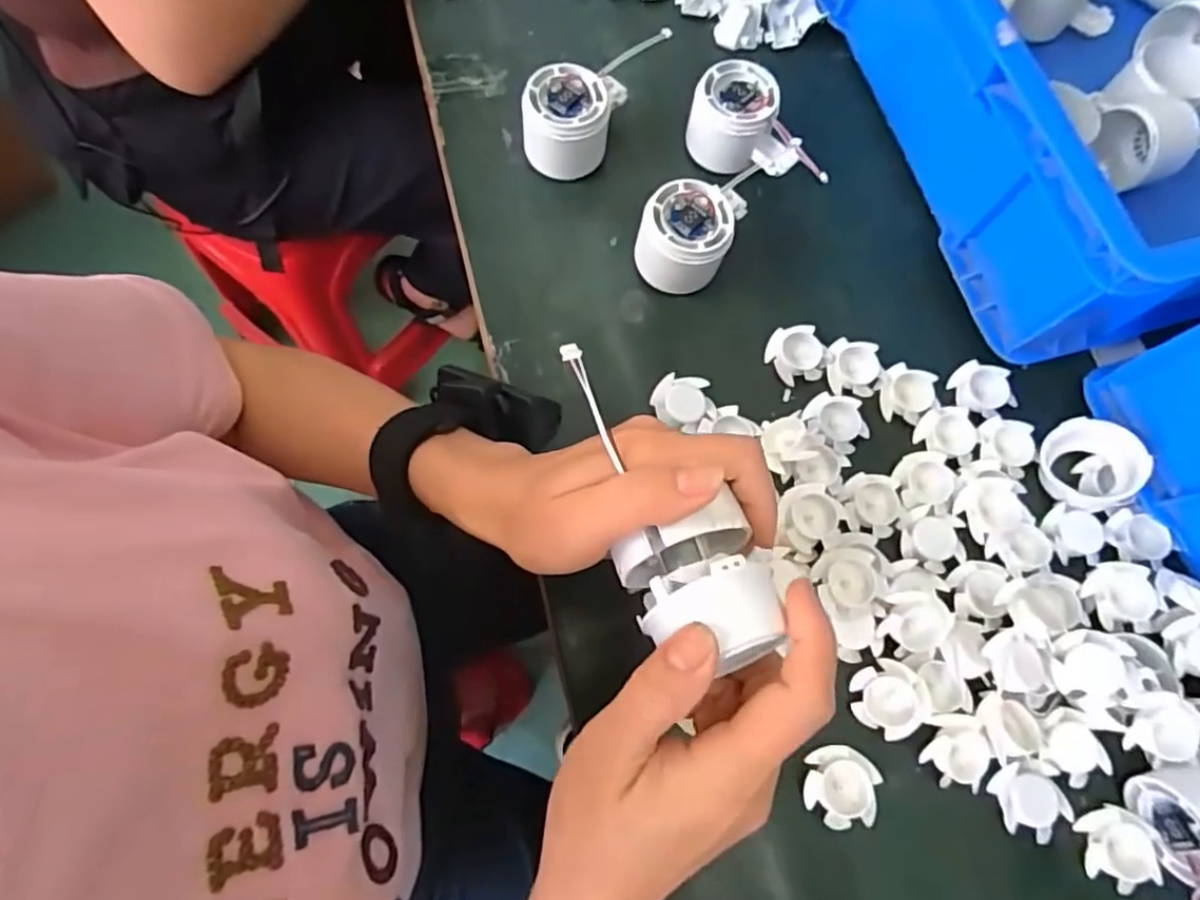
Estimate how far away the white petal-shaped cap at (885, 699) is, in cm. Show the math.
Edge pixels: (859, 670), (917, 729)
Physical span ≈ 4.6 cm
Span in pixels = √((917 - 859)² + (729 - 670)²) = 83 px
Focal length ≈ 650 px
Depth = focal length · physical span / span in pixels = 650 · 4.6 / 83 = 36.0 cm
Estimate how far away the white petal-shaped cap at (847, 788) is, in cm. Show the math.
Edge pixels: (841, 744), (841, 831)
Physical span ≈ 4.8 cm
Span in pixels = 831 - 744 = 87 px
Depth = focal length · physical span / span in pixels = 650 · 4.8 / 87 = 35.9 cm
